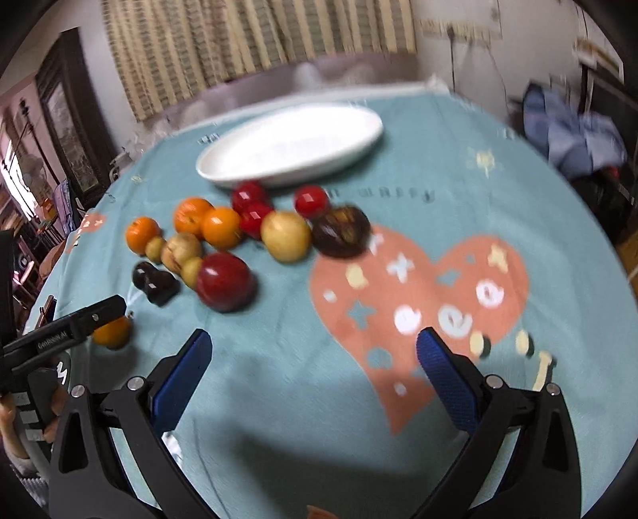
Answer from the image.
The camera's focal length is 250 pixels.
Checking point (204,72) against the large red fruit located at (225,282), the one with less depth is the large red fruit located at (225,282).
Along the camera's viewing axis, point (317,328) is 14.1 centimetres out.
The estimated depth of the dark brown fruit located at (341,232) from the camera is 16.5 centimetres.
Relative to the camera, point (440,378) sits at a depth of 7.9 centimetres.
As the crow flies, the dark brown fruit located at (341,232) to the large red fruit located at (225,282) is 8.3 centimetres.
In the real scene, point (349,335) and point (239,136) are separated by 36.8 centimetres, point to point.
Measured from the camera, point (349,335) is 13.4 centimetres away.
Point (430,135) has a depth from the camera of 26.0 centimetres.
